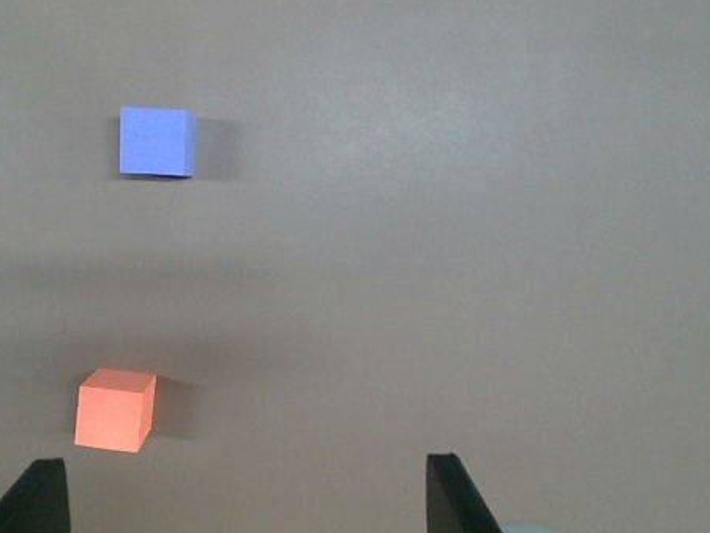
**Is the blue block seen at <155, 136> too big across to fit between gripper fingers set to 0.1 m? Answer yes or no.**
no

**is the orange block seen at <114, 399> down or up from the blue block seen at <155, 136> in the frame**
down

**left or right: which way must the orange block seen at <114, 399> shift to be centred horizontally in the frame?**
right

